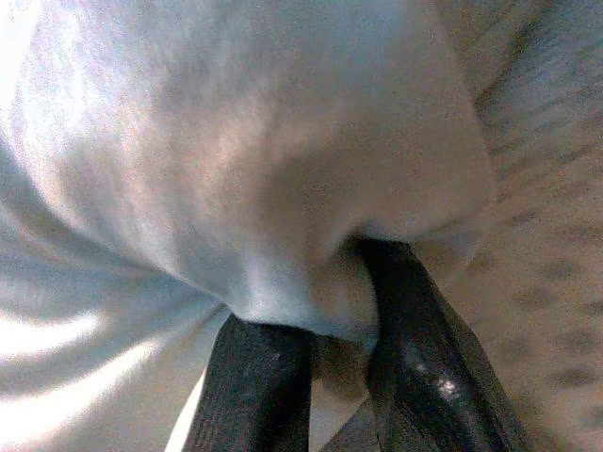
Guess how far the surface at (x=24, y=254) is from the lens. Give it in mm. 76
37 millimeters: is the surface at (x=414, y=250) farther than that from the camera? (Y/N) Y.
How far into the scene is the surface at (x=23, y=140), counting from the camera in mm? 60
Distance between the surface at (x=23, y=140) and the surface at (x=86, y=265) please
Give it in mm. 26
Quick one: depth of the surface at (x=445, y=308) in mm? 63
